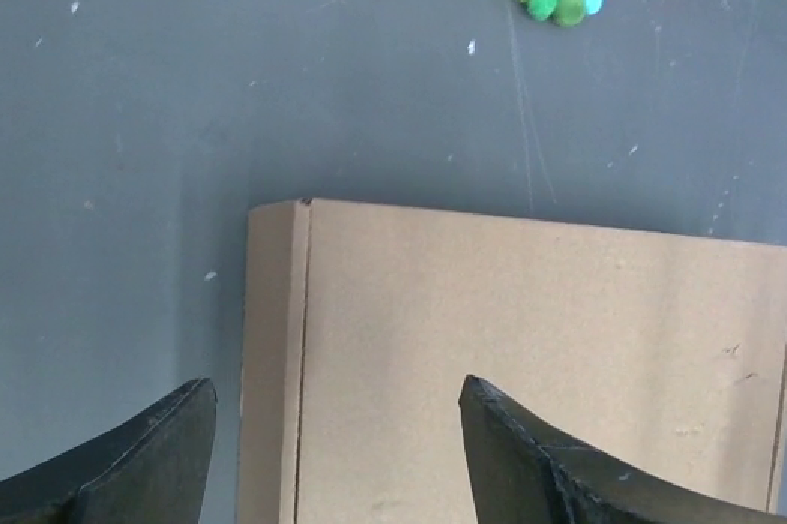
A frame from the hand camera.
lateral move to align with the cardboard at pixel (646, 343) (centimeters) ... right by 13.1
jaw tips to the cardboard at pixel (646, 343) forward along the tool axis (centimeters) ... 7.1
